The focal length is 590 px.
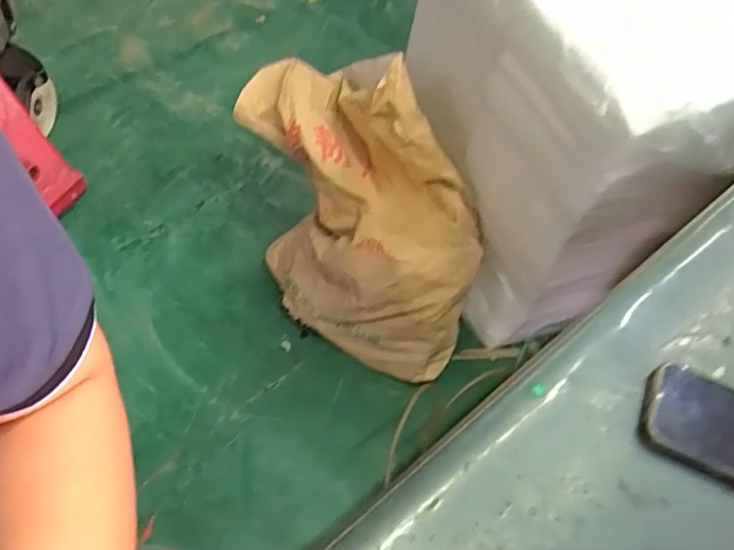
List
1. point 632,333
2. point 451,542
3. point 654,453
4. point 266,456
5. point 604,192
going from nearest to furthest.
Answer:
point 451,542, point 654,453, point 632,333, point 604,192, point 266,456

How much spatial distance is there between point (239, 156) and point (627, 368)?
139.7cm

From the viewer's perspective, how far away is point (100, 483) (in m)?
0.28

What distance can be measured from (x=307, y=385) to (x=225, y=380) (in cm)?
18.4

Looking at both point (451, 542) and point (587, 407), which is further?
point (587, 407)

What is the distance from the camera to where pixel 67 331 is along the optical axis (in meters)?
0.27

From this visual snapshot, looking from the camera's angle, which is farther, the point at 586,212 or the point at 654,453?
the point at 586,212

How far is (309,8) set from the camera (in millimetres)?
2259

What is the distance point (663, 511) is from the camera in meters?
0.41

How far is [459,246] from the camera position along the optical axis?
1.16m

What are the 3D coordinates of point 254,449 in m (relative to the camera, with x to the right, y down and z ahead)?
(-0.230, 0.354, 1.161)

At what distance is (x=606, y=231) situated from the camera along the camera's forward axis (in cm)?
108.4

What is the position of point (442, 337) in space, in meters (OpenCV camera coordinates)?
(0.151, 0.132, 1.256)

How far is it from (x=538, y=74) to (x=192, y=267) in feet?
2.75

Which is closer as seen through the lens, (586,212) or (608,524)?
(608,524)

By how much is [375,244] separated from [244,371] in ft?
1.31

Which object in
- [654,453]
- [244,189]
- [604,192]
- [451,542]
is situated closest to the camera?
[451,542]

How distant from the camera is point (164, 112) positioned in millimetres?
1764

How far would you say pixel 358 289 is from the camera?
1176mm

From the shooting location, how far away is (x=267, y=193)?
1.57 m

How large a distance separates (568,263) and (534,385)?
0.74 metres

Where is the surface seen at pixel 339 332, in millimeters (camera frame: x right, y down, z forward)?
(-63, 126, 1282)

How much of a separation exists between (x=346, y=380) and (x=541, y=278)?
0.45m
